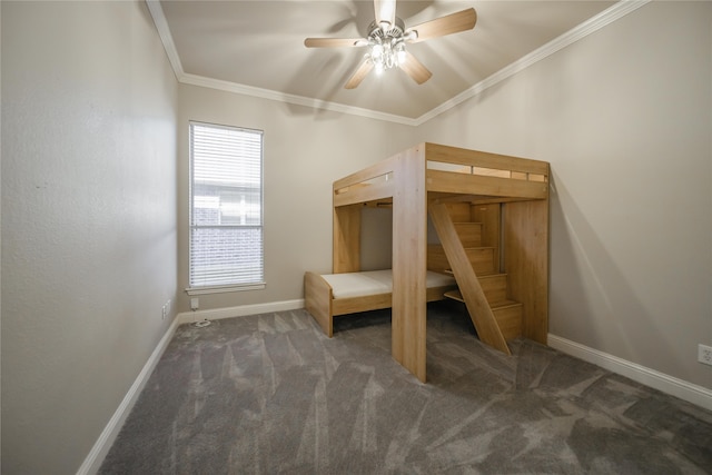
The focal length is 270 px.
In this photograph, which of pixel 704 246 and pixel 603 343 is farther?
pixel 603 343

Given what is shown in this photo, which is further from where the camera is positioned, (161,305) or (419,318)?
(161,305)

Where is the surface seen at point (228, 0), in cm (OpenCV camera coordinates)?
(-91, -170, 192)

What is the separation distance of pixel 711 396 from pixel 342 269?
309 centimetres

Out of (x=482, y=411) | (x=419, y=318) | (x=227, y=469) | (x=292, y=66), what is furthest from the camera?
(x=292, y=66)

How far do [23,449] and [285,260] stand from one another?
2.54 metres

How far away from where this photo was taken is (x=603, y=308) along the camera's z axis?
2.06m

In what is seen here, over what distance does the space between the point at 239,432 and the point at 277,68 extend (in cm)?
305

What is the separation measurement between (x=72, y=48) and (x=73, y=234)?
2.44 feet

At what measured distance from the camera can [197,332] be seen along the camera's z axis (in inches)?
105

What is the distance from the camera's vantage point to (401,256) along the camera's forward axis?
6.88 feet

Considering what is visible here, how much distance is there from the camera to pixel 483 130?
301cm

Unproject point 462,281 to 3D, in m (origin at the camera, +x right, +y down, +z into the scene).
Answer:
(0.97, 0.41, 2.44)

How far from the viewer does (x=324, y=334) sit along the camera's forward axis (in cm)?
264

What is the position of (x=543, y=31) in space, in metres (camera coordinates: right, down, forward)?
(1.55, -1.70, 2.21)

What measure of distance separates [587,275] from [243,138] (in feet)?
12.0

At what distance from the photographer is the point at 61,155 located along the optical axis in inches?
39.6

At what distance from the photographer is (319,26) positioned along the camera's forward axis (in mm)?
2160

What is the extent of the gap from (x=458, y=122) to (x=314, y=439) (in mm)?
3498

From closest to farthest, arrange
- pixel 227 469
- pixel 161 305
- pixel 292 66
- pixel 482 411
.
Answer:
pixel 227 469, pixel 482 411, pixel 161 305, pixel 292 66

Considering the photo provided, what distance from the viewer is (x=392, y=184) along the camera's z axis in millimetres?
2197

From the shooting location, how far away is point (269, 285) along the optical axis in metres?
3.27

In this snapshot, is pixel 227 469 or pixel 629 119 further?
pixel 629 119
